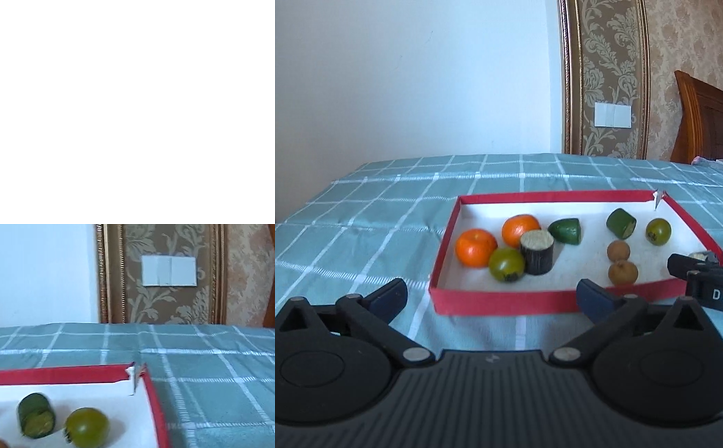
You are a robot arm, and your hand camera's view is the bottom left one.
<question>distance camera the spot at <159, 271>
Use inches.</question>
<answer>34.5 in</answer>
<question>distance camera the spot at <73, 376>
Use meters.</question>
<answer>0.313 m</answer>
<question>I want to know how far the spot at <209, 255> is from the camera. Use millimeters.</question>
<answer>924 mm</answer>
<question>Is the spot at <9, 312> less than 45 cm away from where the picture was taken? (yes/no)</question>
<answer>no</answer>
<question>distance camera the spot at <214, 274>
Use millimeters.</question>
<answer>944 mm</answer>
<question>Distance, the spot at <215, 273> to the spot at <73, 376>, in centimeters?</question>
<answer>75.2 cm</answer>
